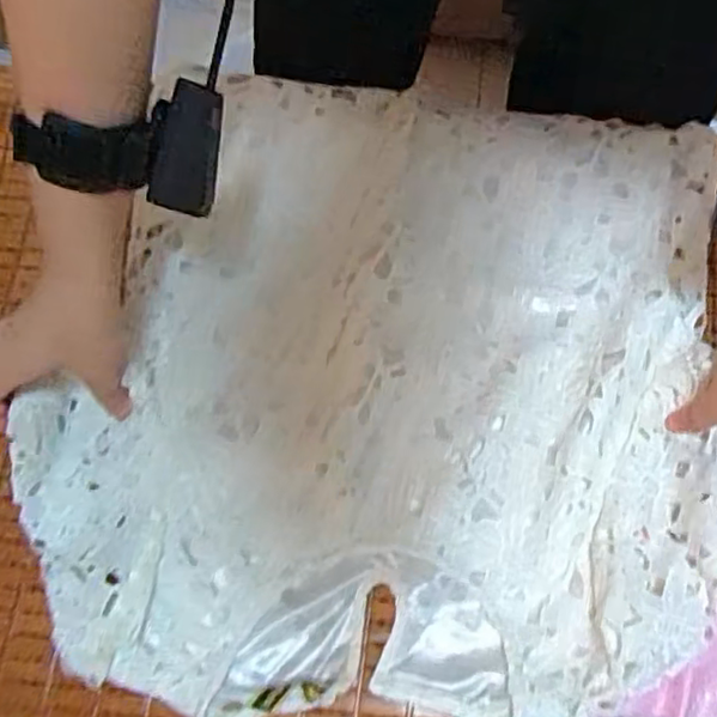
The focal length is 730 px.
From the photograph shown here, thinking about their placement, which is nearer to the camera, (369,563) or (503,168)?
(369,563)

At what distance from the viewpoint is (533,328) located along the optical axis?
511 millimetres

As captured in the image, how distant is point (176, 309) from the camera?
0.533 m

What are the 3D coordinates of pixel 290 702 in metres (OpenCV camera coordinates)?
(-0.039, 0.208, 0.443)

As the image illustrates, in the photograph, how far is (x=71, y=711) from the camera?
46.9 cm

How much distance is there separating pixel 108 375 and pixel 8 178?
0.215 m

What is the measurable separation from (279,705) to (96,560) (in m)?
0.146

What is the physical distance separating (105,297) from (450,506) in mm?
242

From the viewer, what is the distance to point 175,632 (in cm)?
46.1

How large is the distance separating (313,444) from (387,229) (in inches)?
6.17

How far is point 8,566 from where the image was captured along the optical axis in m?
0.505

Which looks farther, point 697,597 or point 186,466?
point 186,466

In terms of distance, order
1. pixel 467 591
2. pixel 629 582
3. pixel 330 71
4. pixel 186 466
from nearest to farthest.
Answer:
pixel 629 582, pixel 467 591, pixel 186 466, pixel 330 71

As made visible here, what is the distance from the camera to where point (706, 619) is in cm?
41.0

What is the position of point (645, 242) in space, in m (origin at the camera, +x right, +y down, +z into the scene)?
(0.211, -0.085, 0.517)

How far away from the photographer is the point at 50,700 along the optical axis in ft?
1.553

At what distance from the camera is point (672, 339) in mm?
485

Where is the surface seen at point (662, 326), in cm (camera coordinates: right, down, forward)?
(21.2, -2.2, 48.6)

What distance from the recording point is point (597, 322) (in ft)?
1.663

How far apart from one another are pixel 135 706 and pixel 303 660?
10.6cm

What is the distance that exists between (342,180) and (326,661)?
33.4cm

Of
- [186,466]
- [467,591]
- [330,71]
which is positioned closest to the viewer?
[467,591]

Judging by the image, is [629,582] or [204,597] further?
[204,597]
